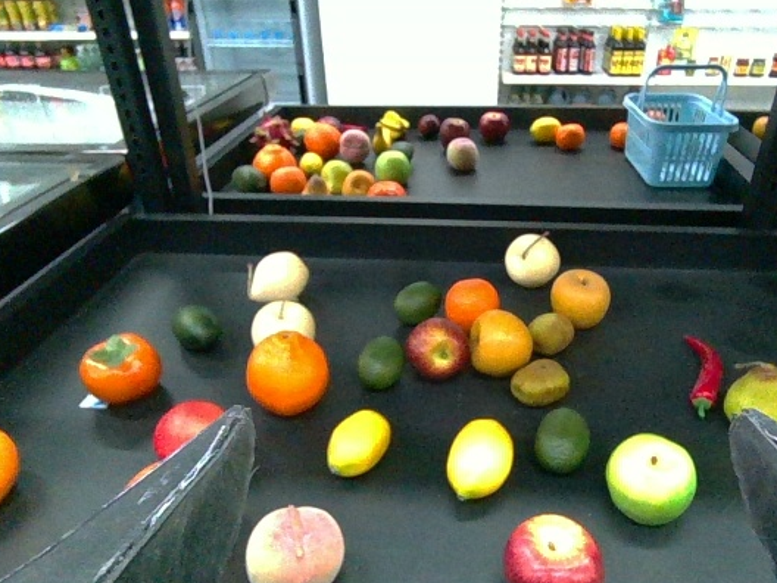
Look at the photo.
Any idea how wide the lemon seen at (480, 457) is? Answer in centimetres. about 7.0 centimetres
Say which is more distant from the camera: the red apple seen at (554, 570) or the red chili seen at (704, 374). the red chili
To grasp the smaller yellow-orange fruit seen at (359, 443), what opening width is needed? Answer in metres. about 0.082 metres
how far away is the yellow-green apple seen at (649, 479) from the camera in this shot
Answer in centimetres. about 55.6 centimetres
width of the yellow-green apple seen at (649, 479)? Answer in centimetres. about 8.6 centimetres
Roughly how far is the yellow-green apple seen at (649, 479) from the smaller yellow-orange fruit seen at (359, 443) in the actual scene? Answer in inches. about 11.4 inches
